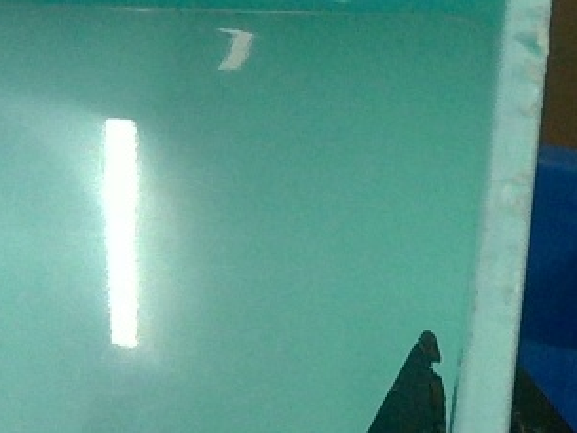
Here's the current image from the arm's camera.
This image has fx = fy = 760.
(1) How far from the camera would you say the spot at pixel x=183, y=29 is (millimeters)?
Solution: About 186 millimeters
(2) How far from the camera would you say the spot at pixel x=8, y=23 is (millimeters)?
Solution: About 198 millimeters
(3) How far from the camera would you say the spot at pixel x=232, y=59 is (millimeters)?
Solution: About 180 millimeters
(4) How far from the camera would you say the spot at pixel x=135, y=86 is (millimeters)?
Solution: About 185 millimeters
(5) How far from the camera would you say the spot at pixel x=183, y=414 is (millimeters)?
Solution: About 164 millimeters
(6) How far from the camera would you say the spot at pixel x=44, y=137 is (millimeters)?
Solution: About 188 millimeters
